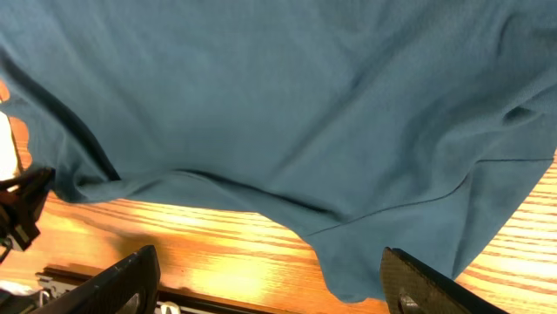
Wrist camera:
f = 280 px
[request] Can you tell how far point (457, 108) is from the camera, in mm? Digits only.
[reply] 233
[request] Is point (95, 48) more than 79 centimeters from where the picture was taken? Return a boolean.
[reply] False
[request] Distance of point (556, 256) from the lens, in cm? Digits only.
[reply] 25.2
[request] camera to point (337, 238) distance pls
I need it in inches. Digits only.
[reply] 11.6
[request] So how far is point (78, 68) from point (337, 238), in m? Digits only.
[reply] 0.370
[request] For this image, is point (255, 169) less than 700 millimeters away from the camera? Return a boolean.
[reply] True
